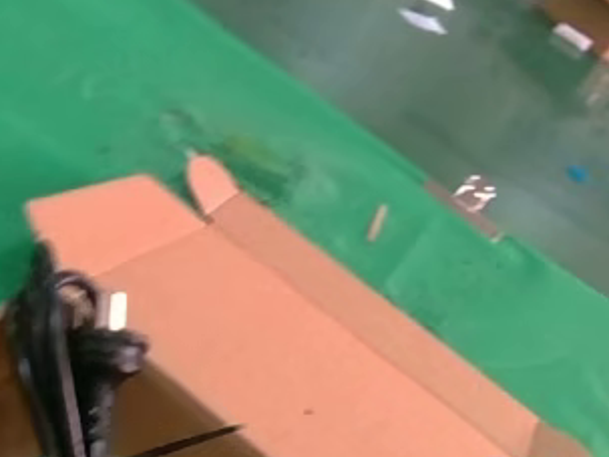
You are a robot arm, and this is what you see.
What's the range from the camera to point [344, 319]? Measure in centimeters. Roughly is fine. 49
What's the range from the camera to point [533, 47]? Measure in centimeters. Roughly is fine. 390
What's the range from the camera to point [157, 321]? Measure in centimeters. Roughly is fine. 37
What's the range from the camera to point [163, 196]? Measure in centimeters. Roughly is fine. 47
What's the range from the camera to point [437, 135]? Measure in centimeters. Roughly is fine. 272
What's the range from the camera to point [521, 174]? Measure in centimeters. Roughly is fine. 282
